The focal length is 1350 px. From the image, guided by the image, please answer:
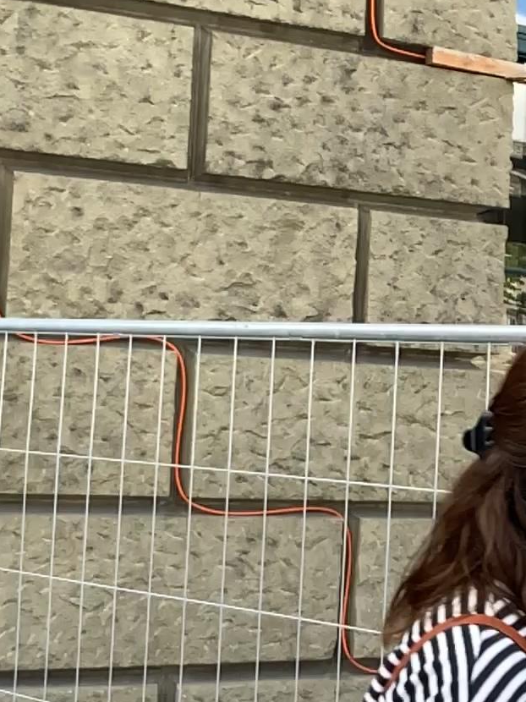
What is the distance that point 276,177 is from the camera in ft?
14.2

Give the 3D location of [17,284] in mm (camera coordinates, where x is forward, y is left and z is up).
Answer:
(4091, 722, 195)

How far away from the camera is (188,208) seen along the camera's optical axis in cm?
424

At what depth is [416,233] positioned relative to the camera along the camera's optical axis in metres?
4.52

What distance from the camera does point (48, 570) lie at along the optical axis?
13.4 feet

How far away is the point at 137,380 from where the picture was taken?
4099mm

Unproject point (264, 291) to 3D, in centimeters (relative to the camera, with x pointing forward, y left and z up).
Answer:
(429, -1, 19)

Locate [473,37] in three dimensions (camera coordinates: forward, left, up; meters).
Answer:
(4.57, -0.72, 1.07)

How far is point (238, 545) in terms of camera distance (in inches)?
166

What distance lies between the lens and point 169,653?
4185 millimetres

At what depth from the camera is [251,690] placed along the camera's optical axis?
4.21m

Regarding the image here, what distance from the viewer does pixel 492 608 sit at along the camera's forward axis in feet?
4.12
